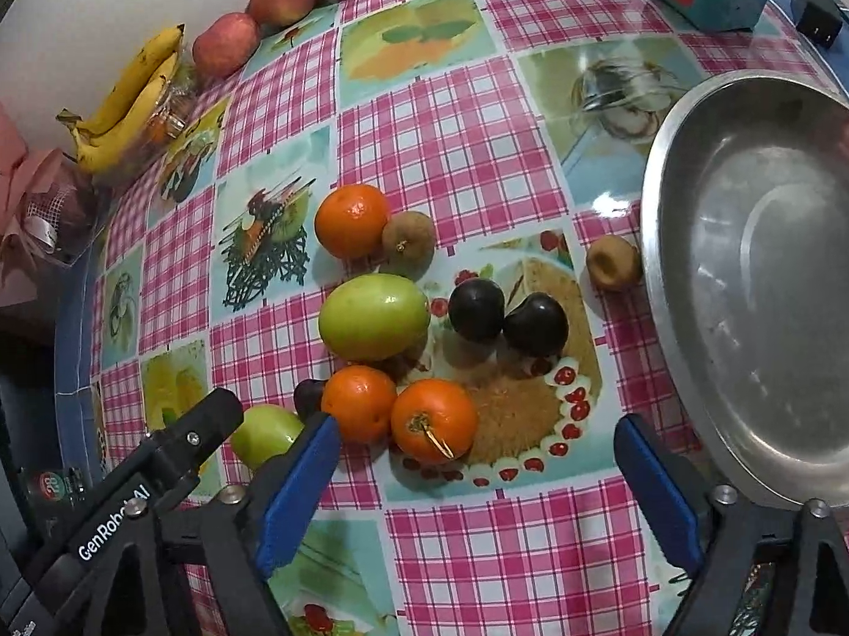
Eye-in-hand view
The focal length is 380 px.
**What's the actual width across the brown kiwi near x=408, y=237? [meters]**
About 0.025 meters across.

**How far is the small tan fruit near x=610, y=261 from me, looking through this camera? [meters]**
The depth is 0.145 meters.

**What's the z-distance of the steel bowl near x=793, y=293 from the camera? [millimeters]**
I'd say 141 millimeters.

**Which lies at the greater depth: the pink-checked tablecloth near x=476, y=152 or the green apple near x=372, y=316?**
The pink-checked tablecloth is deeper.

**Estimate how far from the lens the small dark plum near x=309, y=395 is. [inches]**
Depth: 6.6 inches.

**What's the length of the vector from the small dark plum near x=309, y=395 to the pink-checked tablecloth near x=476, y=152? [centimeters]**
My estimate is 15.3 centimeters.

